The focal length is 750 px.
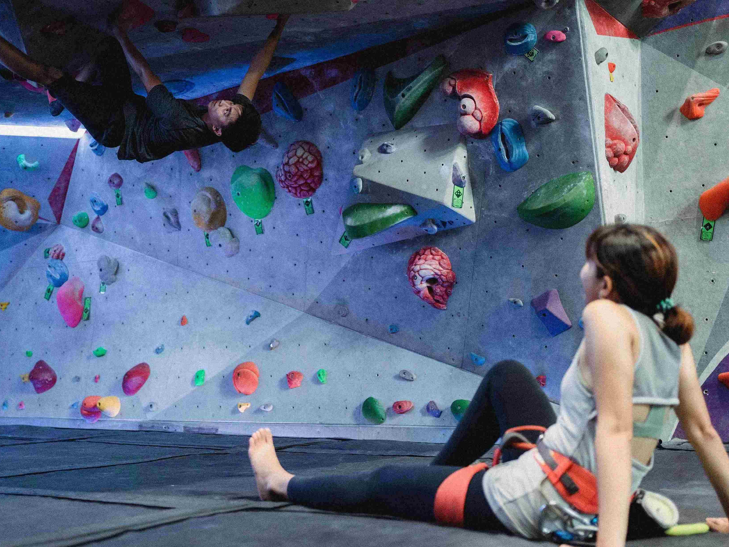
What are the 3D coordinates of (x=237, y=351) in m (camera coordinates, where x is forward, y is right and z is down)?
(4.90, -0.83, 0.51)

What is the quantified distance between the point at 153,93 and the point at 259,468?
6.54 feet

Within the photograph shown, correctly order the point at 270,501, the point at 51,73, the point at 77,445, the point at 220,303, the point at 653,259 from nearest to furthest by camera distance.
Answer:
the point at 653,259 → the point at 270,501 → the point at 51,73 → the point at 77,445 → the point at 220,303

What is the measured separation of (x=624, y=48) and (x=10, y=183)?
4.59 meters

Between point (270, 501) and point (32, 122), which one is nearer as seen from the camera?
point (270, 501)

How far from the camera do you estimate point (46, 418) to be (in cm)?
549

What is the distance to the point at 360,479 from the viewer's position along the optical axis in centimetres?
179

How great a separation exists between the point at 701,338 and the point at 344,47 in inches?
94.1

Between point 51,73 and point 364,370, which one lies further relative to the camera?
point 364,370

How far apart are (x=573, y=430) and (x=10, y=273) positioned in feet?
18.3

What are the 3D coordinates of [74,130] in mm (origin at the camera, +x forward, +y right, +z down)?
(5584, -2180, -1073)

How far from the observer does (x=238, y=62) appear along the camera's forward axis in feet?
14.1

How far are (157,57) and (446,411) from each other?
2.50m

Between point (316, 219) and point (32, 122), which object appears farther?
point (32, 122)

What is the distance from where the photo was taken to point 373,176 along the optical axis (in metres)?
4.03

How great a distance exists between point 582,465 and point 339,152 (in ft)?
10.7

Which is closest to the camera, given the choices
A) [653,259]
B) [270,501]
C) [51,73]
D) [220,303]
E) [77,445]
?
[653,259]

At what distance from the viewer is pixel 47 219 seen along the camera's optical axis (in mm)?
5903

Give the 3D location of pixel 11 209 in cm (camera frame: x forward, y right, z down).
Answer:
(569, -272, -49)

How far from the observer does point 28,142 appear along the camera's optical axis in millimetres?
5812

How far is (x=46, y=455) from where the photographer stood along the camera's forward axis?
3.53m

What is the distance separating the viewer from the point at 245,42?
3.93m

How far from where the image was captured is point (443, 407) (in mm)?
4107
